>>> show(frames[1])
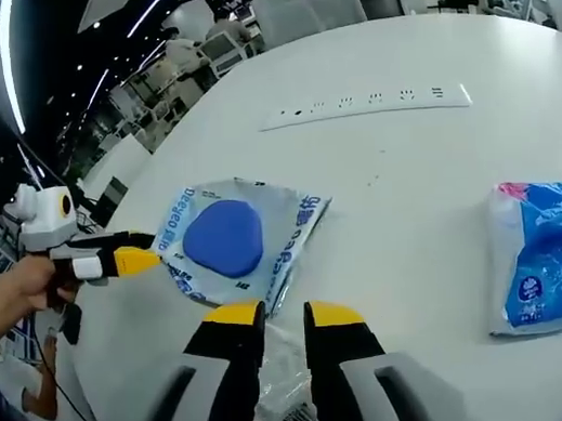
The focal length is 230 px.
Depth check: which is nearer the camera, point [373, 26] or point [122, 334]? point [122, 334]
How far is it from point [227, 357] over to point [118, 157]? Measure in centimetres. approximately 204.1 cm
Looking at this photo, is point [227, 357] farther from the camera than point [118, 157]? no
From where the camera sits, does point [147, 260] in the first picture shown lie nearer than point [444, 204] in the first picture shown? no
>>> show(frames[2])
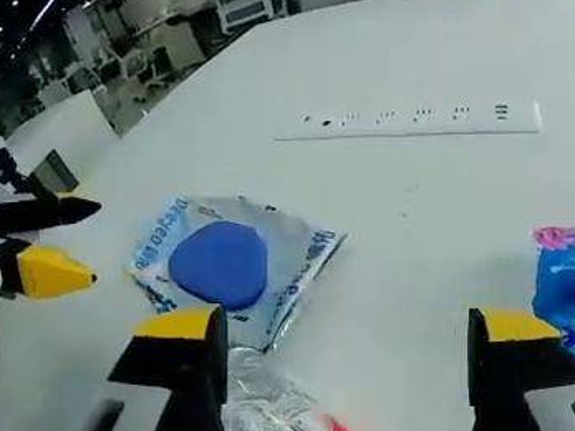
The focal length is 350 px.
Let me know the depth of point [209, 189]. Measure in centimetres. approximately 41.0 cm
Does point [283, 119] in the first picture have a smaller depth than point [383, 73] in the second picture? yes
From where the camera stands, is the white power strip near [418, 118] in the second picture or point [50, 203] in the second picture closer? point [50, 203] in the second picture
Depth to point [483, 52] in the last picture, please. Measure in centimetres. approximately 39.0 cm
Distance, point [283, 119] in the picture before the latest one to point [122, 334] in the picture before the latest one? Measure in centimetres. approximately 41.2 cm
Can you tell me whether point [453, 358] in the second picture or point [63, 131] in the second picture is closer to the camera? point [453, 358] in the second picture
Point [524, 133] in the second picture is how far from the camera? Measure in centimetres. approximately 26.8 cm
